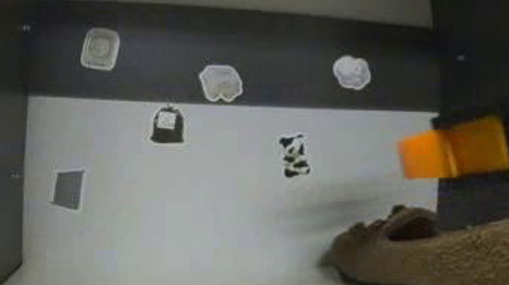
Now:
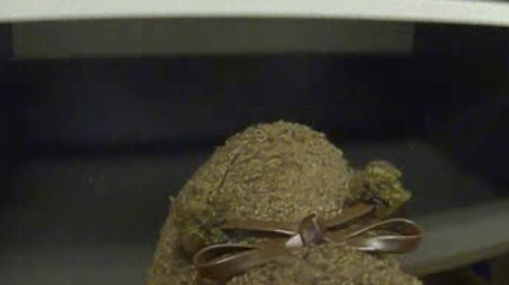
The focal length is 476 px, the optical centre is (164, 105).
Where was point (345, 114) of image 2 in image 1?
out of view
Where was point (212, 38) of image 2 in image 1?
out of view
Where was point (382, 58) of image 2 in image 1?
out of view
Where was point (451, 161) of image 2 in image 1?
out of view
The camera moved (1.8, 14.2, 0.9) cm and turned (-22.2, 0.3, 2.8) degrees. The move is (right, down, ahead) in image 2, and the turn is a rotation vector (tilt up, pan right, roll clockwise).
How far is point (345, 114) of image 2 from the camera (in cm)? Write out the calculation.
Match in image 1: out of view, so can't triangulate
Estimated depth ≈ 54.5 cm
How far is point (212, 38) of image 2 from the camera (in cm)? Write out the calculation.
Match in image 1: out of view, so can't triangulate
Estimated depth ≈ 50.4 cm
